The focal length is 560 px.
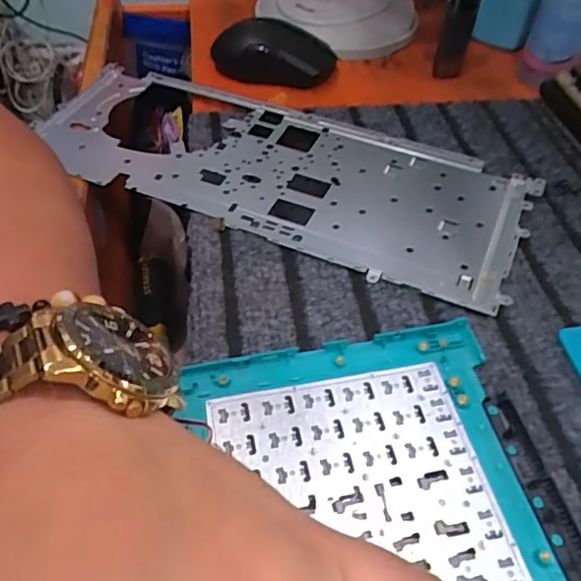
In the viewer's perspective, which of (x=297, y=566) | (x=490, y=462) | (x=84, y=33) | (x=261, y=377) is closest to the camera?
(x=297, y=566)

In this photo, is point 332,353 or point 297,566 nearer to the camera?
point 297,566

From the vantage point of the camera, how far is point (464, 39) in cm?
47.9

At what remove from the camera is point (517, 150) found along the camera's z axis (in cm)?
40.8

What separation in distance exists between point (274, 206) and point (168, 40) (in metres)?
0.417

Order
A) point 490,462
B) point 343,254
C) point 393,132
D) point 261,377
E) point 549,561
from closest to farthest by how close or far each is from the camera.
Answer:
point 549,561 < point 490,462 < point 261,377 < point 343,254 < point 393,132

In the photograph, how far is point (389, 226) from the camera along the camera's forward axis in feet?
1.103

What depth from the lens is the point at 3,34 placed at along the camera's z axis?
129.0 cm

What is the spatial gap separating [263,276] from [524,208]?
174 millimetres

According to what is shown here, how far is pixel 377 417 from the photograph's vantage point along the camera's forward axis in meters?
0.248

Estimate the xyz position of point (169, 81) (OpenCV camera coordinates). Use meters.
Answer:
(-0.099, -0.172, 0.455)

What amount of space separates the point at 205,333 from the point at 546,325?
179 mm

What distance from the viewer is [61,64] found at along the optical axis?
1.342 meters

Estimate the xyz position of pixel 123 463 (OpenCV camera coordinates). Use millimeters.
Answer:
(-42, 44, 140)

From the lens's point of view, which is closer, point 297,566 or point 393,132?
point 297,566

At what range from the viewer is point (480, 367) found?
0.272 m

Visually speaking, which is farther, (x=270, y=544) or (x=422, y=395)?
(x=422, y=395)

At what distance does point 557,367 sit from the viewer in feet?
0.909

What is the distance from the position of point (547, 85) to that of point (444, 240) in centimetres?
21.4

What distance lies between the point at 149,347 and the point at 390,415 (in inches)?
4.67

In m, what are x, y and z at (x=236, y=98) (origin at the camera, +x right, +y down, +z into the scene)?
(-0.042, -0.151, 0.438)

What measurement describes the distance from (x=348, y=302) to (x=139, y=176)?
0.573ft

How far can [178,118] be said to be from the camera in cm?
65.2
